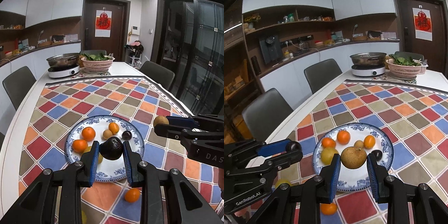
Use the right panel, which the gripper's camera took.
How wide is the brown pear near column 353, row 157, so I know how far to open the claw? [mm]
27 millimeters
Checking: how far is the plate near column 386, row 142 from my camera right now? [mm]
304 millimeters
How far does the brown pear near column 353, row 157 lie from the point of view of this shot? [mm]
114 millimeters
